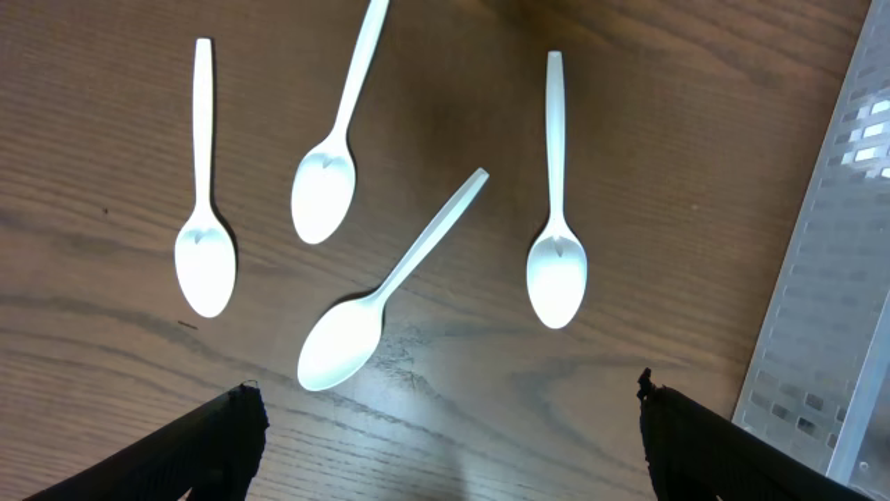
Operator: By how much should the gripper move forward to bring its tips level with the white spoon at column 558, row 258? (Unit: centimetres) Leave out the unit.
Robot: 17.9
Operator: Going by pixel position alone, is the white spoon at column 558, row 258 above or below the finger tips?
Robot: above
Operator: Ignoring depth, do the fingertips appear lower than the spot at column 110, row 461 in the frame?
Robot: no
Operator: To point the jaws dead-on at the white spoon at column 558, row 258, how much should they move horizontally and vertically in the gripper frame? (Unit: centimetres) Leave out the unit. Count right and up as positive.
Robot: [6.9, -5.5]
